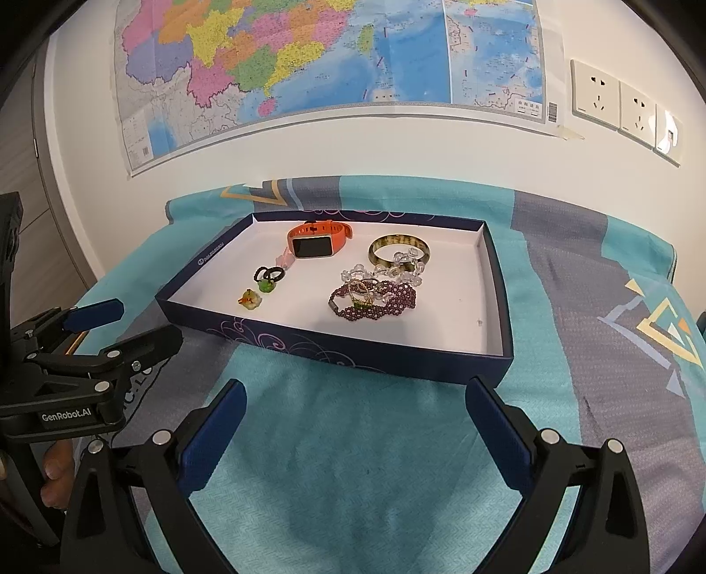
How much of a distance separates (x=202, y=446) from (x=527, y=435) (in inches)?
3.98

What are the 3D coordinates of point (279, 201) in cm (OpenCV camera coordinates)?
(-12.6, -17.5, 42.0)

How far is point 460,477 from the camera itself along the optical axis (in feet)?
0.373

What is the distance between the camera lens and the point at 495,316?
0.181 metres

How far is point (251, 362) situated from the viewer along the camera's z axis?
0.615 feet

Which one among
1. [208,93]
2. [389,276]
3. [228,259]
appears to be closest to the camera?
[389,276]

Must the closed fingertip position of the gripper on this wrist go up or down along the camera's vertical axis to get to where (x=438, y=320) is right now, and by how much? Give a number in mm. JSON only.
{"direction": "up", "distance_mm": 25}

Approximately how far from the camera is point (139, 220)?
59.4 cm

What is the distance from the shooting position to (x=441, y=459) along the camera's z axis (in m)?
0.123

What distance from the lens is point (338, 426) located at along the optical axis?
0.146m

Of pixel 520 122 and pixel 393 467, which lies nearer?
pixel 393 467

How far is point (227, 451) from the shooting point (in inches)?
5.30

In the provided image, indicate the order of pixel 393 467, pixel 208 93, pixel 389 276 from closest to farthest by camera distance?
pixel 393 467 → pixel 389 276 → pixel 208 93

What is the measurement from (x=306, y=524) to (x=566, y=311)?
0.828 ft

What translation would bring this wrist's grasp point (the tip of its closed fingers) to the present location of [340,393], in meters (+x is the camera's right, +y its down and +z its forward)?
(-0.010, 0.019, 0.034)

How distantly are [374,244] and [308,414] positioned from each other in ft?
0.604

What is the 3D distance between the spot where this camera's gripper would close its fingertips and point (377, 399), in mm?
37

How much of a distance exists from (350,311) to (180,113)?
0.541 meters

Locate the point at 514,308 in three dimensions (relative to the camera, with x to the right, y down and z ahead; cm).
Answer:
(13.6, 0.2, 20.1)

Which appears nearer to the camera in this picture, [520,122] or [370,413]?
[370,413]

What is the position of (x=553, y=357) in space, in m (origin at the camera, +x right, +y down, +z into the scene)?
(0.147, 0.039, 0.159)

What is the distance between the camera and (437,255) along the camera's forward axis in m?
0.266

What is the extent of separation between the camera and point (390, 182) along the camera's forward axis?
0.355 metres

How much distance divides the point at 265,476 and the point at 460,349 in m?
0.150

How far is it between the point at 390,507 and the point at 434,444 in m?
0.043

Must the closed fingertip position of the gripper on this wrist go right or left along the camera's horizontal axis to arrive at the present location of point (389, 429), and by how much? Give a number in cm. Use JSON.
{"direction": "right", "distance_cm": 1.9}

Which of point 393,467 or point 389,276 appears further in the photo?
point 389,276
